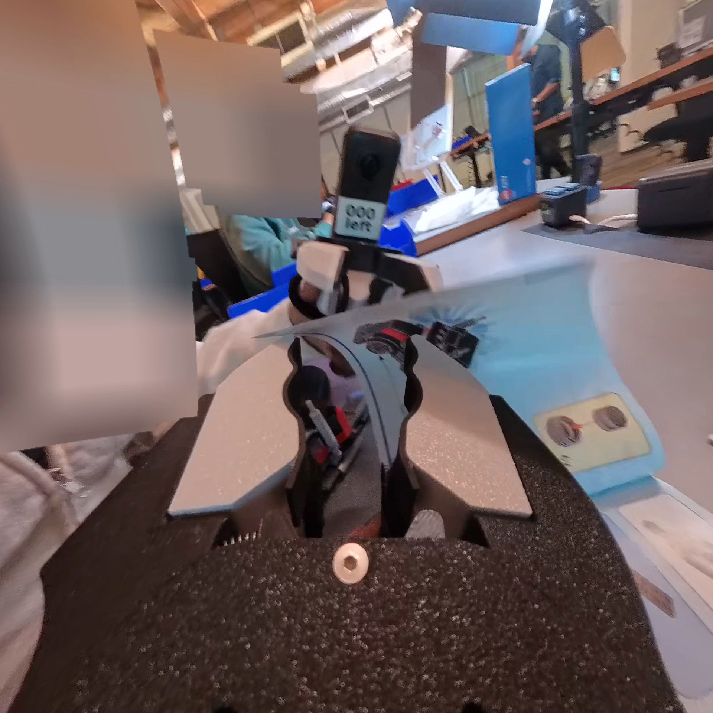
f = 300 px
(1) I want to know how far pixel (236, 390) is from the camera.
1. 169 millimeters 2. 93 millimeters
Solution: 2
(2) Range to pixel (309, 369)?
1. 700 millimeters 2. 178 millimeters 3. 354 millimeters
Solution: 3
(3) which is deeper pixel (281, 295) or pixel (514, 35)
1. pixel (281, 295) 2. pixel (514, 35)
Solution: 2
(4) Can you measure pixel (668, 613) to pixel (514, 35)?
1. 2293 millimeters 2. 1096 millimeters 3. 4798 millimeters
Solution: 2
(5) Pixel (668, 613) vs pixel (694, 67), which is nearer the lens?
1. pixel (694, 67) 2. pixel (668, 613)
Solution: 2
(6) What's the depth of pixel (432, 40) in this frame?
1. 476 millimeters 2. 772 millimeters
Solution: 2
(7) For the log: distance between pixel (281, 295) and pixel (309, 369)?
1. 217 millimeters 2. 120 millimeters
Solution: 2
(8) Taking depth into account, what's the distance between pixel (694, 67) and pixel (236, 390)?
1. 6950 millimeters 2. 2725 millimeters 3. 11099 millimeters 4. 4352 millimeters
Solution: 2
